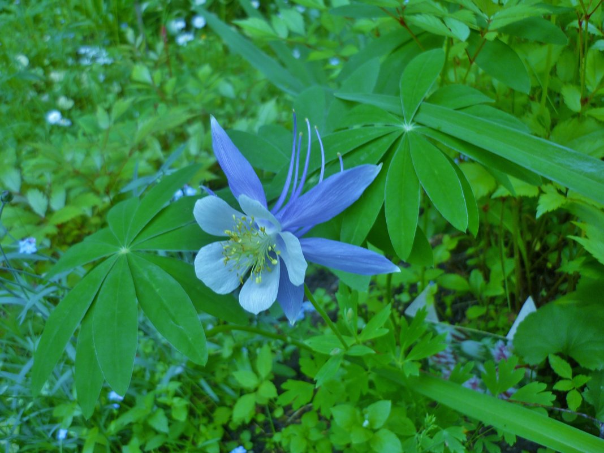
The green stem seen at (x=255, y=331) and the white petal seen at (x=260, y=291) are 0.062 metres apart.
The z-distance from the camera to the green stem seen at (x=255, y=331) is 0.353 metres.
Looking through the camera, the flower center seen at (x=249, y=249) is about 0.300 metres away.
From the lens, the white petal seen at (x=260, y=291) is about 0.296 metres away.
The distance between the lens and the green leaf seen at (x=65, y=323) is 0.314 metres.
The spot at pixel (x=497, y=348) lies at roughly 0.369 metres from the camera.
Measured from the camera, the spot at pixel (x=572, y=310) is 0.348 metres away.
